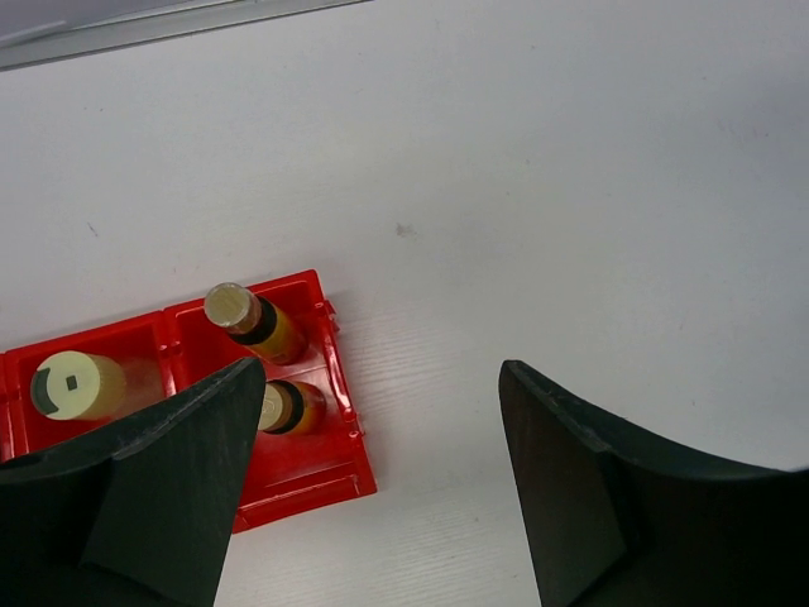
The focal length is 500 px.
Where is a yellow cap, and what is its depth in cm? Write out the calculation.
Pixel: (77, 385)
Opposite edges: (78, 352), (78, 419)
Size in pixels = 419 - 352 = 67 px
True size ~ 4.5 cm
Depth = focal length * true size / size in pixels = 500 * 4.5 / 67 = 33.6 cm
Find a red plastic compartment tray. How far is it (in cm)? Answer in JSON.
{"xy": [296, 473], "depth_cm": 41.8}
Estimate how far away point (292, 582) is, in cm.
40.4
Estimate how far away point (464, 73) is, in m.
0.50
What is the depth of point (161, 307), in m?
0.45
